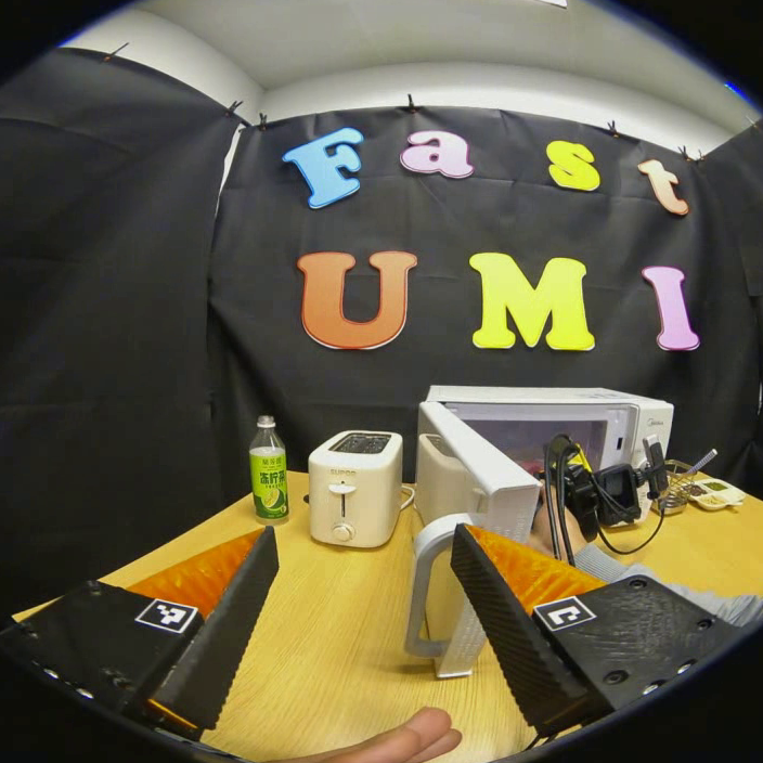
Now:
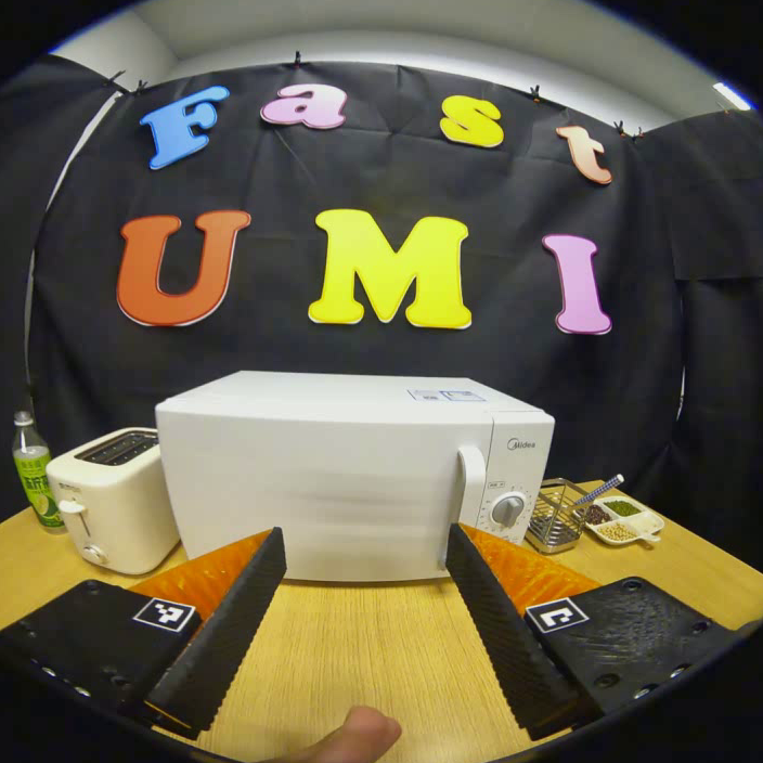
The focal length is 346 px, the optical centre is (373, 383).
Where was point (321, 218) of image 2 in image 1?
[473, 260]
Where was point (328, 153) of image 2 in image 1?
[467, 201]
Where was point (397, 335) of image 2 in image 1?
[540, 356]
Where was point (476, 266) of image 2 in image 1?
[594, 298]
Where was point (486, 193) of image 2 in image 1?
[594, 233]
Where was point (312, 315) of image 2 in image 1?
[476, 342]
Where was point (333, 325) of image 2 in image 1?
[492, 349]
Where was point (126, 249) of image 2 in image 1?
[305, 281]
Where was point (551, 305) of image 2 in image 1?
[653, 327]
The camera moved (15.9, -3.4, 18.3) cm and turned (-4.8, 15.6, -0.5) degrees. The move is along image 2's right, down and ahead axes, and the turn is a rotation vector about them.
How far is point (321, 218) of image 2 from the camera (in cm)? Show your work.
Match in image 1: (473, 260)
Lens distortion: too large to triangulate
Depth ≈ 69.4 cm
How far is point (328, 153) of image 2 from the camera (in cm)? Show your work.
Match in image 1: (467, 201)
Lens distortion: too large to triangulate
Depth ≈ 67.6 cm
